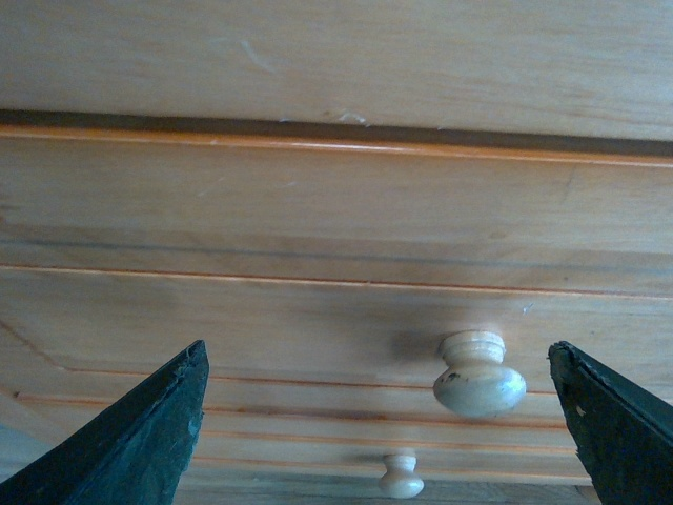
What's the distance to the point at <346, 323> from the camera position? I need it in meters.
It's about 0.114 meters away.
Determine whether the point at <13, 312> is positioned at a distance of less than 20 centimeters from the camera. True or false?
True.
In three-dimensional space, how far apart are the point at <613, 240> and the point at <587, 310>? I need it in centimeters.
Around 3.0 centimeters, point to point.
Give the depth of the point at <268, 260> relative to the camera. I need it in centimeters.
Roughly 9.3 centimeters.
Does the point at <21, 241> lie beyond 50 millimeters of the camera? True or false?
True.
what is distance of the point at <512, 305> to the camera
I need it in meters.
The point at <512, 305> sits about 0.104 meters away.
